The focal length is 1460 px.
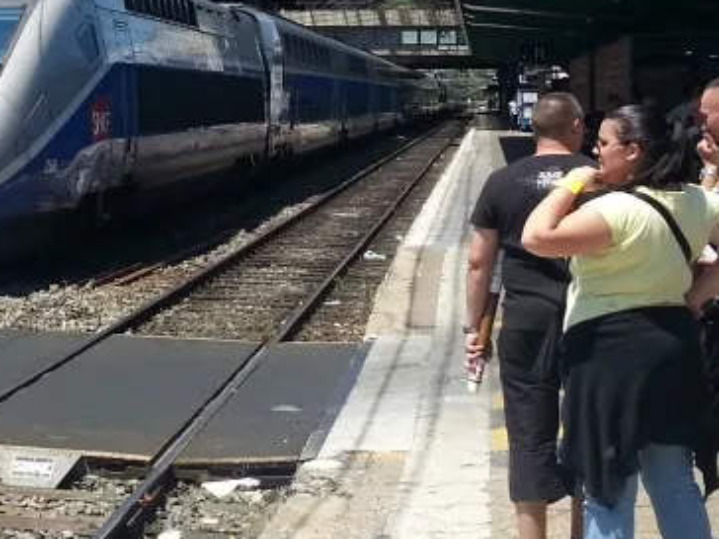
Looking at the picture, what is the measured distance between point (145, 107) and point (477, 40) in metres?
24.8

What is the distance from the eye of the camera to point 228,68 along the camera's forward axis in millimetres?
21488

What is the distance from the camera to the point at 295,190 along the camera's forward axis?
27.3 metres

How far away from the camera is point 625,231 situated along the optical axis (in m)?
4.35

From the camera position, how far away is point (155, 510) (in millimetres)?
6696

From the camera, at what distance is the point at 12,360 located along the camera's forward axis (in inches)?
390

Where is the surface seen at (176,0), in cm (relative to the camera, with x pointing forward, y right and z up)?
(1853, -232, 341)

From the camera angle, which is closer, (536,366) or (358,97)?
(536,366)

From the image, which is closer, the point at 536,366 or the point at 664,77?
the point at 536,366

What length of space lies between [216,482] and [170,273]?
26.0 ft

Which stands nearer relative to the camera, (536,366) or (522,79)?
(536,366)

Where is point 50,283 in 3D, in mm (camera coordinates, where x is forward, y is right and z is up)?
(13906, -2928, -130)

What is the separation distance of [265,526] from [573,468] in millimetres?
2065

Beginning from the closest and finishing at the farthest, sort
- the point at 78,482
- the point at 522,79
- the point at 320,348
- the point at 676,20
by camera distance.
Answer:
the point at 78,482 < the point at 320,348 < the point at 676,20 < the point at 522,79

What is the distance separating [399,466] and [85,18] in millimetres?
8470

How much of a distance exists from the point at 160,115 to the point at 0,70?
13.5 ft

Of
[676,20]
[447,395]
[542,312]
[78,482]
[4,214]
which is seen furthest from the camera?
[676,20]

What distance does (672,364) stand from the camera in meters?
4.42

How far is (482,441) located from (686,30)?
48.0 ft

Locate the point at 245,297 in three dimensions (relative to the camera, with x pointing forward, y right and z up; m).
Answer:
(13.39, -1.04, -0.25)

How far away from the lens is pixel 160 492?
6886mm

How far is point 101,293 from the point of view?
13.3 metres

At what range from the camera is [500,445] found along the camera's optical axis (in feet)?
24.1
